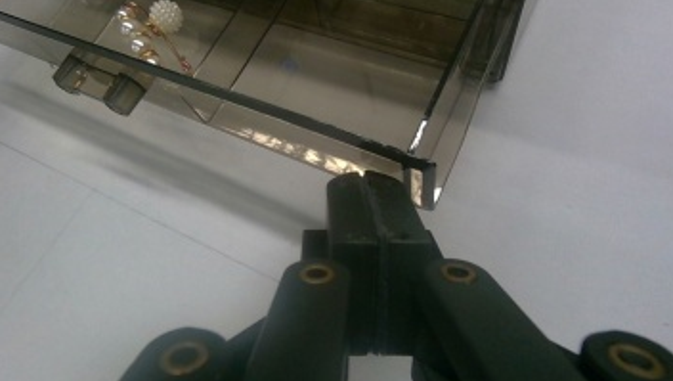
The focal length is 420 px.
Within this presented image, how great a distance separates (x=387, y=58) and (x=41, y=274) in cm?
16.6

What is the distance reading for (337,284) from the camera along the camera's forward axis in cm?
6.7

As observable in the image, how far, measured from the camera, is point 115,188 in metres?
0.172

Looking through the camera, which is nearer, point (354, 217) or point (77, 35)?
point (354, 217)

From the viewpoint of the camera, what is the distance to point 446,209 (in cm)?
14.7

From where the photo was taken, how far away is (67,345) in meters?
0.145

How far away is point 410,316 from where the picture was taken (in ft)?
0.251

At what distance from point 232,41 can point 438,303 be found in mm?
174

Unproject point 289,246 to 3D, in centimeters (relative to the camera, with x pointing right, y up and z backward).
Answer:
(-1.7, -2.0, -14.9)

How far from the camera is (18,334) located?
0.150 metres

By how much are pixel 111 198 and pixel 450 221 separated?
135mm

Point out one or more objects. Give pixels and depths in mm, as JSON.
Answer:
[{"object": "small knob", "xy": [100, 85], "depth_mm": 124}]

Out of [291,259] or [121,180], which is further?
[121,180]

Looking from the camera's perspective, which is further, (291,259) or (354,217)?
(291,259)

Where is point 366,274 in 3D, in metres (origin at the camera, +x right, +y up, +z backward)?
(0.005, -0.015, -0.075)

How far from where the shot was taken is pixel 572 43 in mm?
170

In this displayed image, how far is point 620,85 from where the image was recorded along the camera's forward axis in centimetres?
15.8
